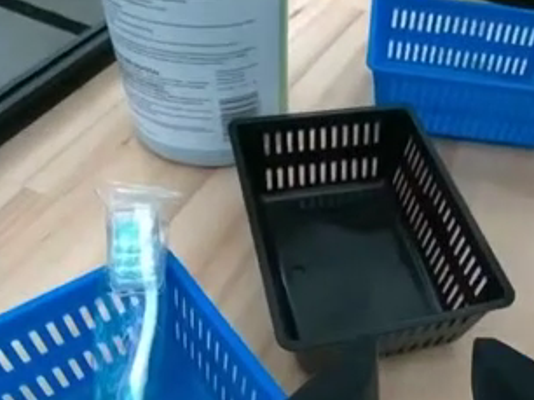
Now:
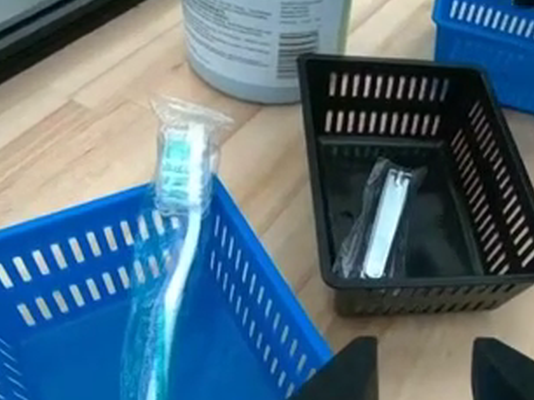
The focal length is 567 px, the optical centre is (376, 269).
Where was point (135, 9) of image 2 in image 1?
[79, 91]
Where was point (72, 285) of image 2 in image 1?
[38, 377]
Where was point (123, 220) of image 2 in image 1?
[81, 307]
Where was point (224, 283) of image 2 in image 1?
[191, 352]
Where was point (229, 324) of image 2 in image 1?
[201, 391]
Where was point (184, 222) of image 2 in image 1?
[142, 300]
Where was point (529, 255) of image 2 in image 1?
[480, 284]
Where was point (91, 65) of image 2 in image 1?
[41, 152]
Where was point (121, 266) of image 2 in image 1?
[86, 350]
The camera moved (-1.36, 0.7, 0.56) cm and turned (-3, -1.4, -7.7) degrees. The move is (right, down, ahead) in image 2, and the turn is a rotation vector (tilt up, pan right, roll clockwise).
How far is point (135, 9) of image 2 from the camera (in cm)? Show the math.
In image 1: (79, 91)
Lens distortion: small
Without the rotation = (79, 91) rotated by (3, 1.4, 7.7) degrees = (119, 22)
Parallax in x = 119 - 135 = -16 px
Pixels from centre = 119 - 376 = -257 px
Depth = (focal length * move right - pixels from centre * move ahead) / parallax = (567 * (-1.36) - (-257) * 0.56) / (-16) = (-771.12 - (-143.92)) / (-16) = -627.2 / (-16) = 39.2 cm
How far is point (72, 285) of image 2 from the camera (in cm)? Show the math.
In image 1: (38, 377)
Lens distortion: small
Without the rotation = (38, 377) rotated by (3, 1.4, 7.7) degrees = (49, 301)
Parallax in x = 49 - 72 = -23 px
Pixels from centre = 49 - 376 = -327 px
Depth = (focal length * move right - pixels from centre * move ahead) / parallax = (567 * (-1.36) - (-327) * 0.56) / (-23) = (-771.12 - (-183.12)) / (-23) = -588 / (-23) = 25.6 cm
